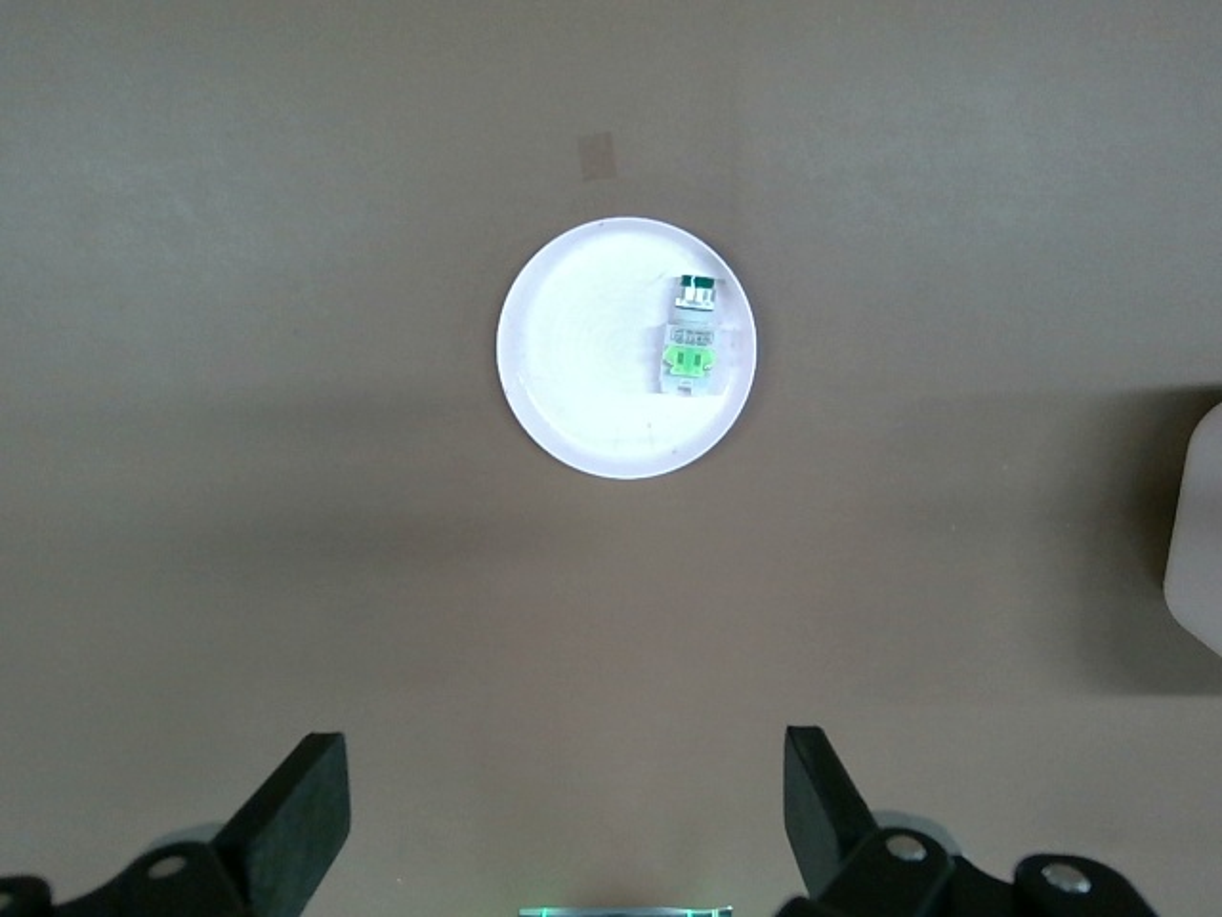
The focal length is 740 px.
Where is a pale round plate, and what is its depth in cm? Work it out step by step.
Position in the image: (573, 365)
Opposite edges: (627, 218), (627, 480)
Apparent size = 480 - 218 = 262 px
Actual size: about 18.7 cm
Depth = focal length * actual size / apparent size = 740 * 18.7 / 262 = 52.8 cm
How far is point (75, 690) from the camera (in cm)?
61.7
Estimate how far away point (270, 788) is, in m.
0.126
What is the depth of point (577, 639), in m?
0.600
